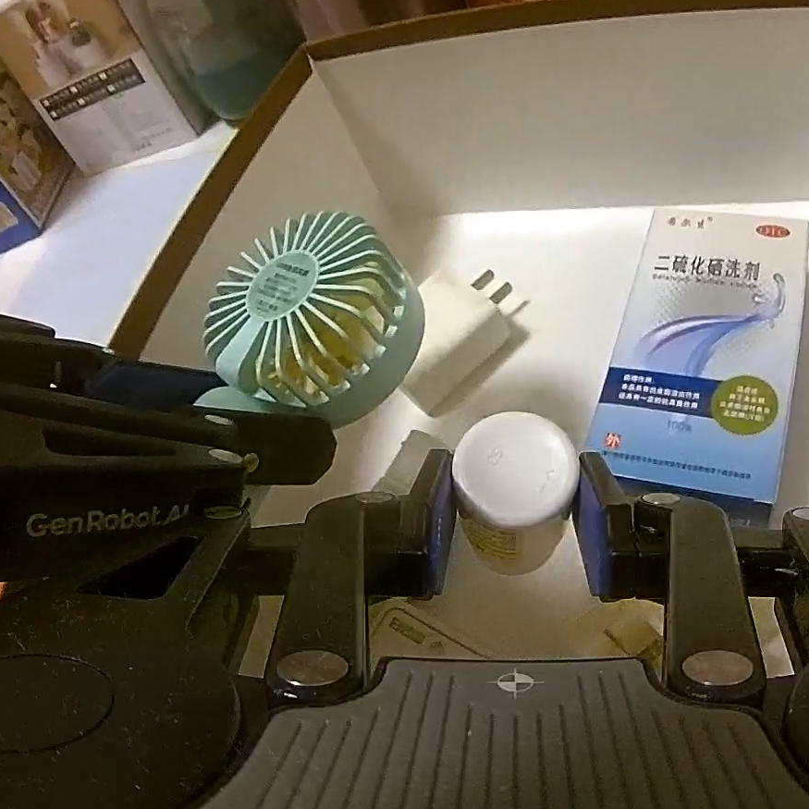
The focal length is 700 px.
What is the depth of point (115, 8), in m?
0.411
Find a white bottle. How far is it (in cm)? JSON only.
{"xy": [514, 487], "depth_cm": 12.5}
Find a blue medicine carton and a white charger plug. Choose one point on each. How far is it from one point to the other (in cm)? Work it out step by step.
Blue medicine carton: at (702, 353), depth ≈ 23.0 cm
White charger plug: at (466, 344), depth ≈ 28.5 cm
Difference in the image plane ≈ 8.3 cm
Depth difference = 28.5 - 23.0 = 5.5 cm
Distance = √(difference in the image plane² + depth difference²) = √(8.3² + 5.5²) = 10.0 cm
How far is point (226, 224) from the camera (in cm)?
24.7
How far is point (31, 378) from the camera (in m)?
0.154
